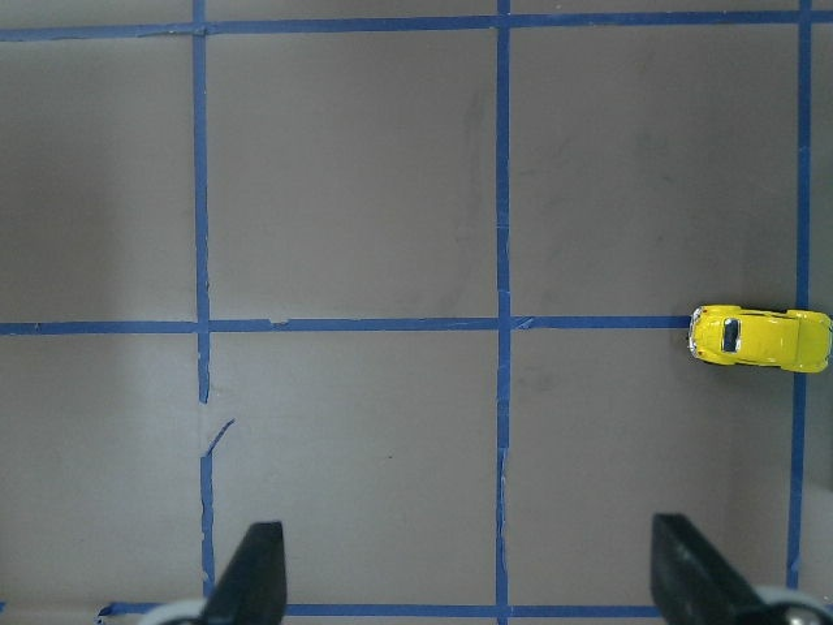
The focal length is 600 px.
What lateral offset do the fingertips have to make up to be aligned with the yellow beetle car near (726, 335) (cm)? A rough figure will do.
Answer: Approximately 22cm to the right.
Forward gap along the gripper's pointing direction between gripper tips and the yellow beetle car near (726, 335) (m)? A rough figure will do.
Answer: Approximately 0.29m.
